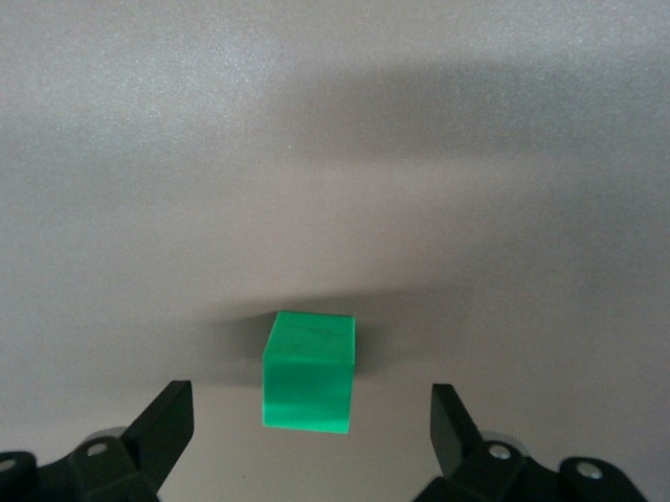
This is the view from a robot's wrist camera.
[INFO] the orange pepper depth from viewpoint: No orange pepper in view
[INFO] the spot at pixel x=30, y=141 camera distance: 149 mm
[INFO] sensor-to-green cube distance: 146 mm
